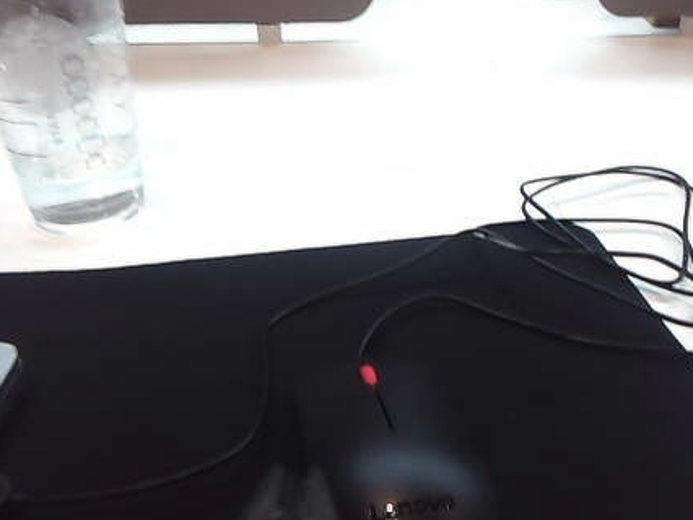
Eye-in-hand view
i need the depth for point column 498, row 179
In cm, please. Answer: 46.2 centimeters
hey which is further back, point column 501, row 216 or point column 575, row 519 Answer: point column 501, row 216
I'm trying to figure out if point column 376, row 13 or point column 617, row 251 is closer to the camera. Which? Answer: point column 617, row 251
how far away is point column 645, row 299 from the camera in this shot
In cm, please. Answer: 35.2 centimeters
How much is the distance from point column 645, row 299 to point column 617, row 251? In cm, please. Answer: 4.8 centimeters
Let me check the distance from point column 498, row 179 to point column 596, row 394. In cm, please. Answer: 19.1 centimeters
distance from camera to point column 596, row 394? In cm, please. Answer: 30.2 centimeters
